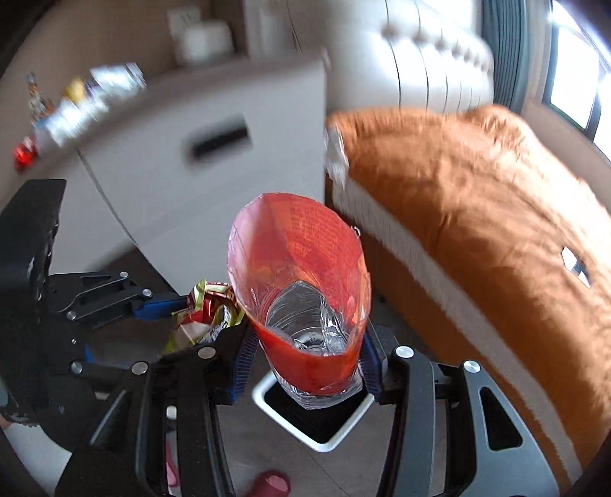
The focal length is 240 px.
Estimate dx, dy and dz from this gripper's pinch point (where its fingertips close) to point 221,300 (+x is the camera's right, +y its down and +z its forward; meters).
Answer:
(-0.054, -0.006, 0.011)

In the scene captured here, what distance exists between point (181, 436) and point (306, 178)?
1.279 ft

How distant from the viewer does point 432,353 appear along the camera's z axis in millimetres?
709

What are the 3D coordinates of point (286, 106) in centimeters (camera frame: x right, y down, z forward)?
(-2.4, -19.3, 26.9)

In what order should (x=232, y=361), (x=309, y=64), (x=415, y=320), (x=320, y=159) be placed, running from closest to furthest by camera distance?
(x=232, y=361), (x=309, y=64), (x=320, y=159), (x=415, y=320)

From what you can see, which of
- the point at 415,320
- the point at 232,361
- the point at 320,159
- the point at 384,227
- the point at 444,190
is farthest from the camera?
the point at 415,320

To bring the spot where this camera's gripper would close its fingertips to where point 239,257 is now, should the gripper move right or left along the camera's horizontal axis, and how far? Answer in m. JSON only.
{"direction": "left", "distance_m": 0.026}

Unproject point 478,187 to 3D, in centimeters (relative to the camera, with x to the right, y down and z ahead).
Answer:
(46.5, -17.3, 48.5)

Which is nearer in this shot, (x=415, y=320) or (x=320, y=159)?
(x=320, y=159)

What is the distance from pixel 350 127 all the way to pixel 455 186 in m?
0.305

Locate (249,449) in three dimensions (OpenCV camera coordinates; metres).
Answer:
(-0.176, 0.624, 0.531)

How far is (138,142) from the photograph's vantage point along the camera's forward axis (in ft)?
0.600

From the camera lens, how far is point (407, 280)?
1.875ft

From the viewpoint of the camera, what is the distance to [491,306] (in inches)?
14.34

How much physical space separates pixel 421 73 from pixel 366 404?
1010 millimetres

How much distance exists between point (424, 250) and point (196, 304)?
18.87 inches

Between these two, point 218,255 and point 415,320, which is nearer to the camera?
point 218,255

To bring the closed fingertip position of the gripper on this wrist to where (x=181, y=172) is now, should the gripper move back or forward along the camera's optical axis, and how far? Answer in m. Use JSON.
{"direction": "forward", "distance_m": 0.117}

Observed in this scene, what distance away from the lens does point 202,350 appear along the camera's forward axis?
0.242 ft

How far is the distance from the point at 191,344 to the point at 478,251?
19.98 inches

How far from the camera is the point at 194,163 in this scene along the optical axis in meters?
0.250

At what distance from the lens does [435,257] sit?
1.506ft

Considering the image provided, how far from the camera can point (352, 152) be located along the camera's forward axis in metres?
0.569

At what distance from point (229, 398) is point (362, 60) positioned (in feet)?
2.340

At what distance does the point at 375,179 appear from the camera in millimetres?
533

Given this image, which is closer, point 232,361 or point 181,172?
point 232,361

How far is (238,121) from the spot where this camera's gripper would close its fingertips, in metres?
0.242
